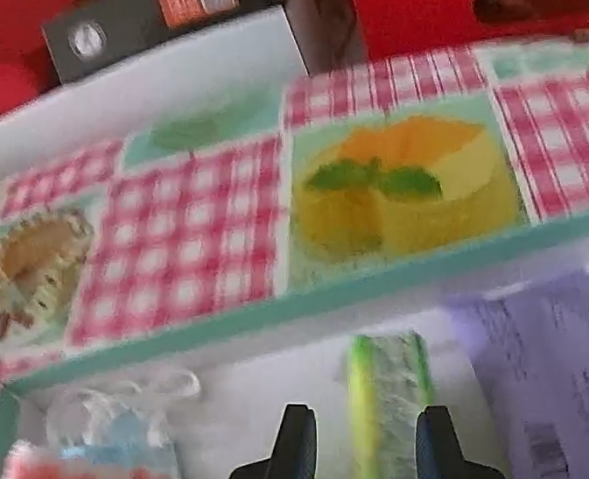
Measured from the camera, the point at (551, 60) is 11 in away.
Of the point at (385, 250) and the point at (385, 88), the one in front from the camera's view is the point at (385, 250).
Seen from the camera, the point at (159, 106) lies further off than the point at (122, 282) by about 5 in.
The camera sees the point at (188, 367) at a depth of 9 in.
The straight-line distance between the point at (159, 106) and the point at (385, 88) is 8 in.
